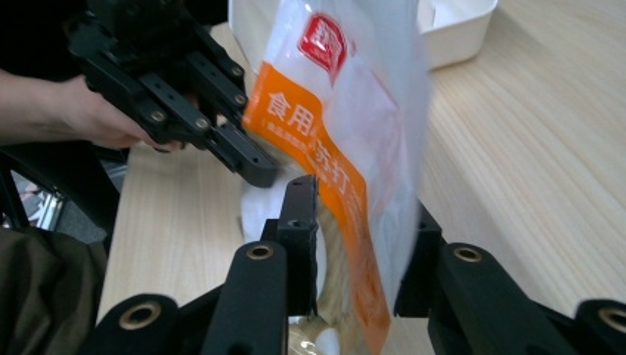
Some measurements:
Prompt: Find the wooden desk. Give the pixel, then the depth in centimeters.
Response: x=532, y=161, 23.6 cm

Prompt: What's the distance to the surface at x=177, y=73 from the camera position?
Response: approximately 20.5 cm

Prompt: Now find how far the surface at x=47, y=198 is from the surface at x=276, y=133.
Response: approximately 155.8 cm

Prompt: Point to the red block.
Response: No red block in view, so I can't say.

